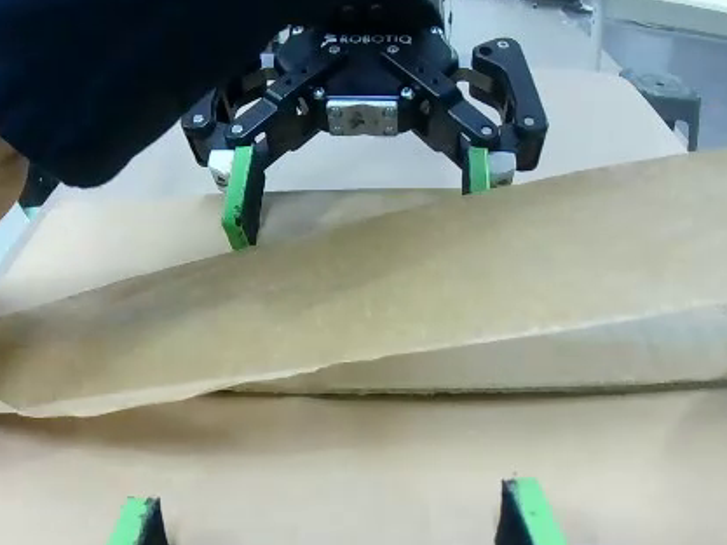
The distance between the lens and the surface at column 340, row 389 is 7.6 in.
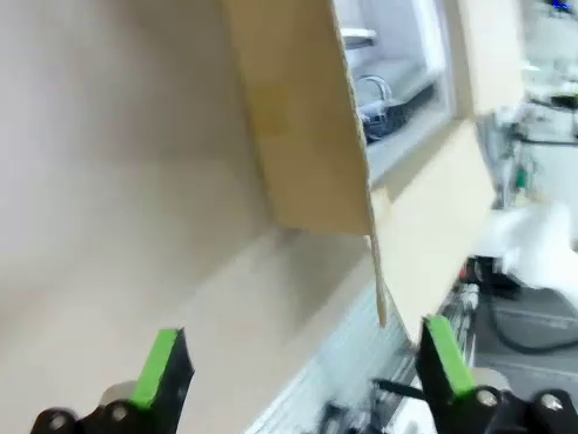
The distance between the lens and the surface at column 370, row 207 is 13.5 in.
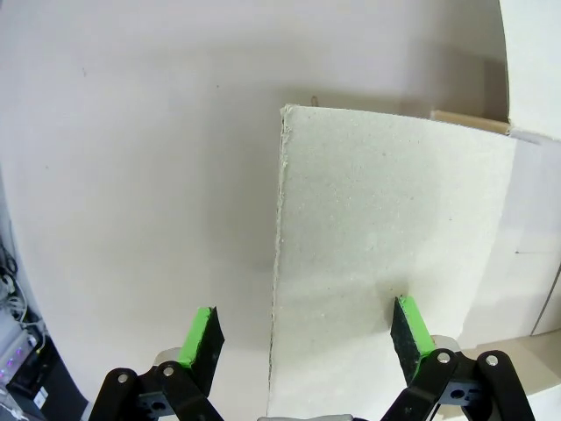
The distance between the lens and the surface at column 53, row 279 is 11.3 in.
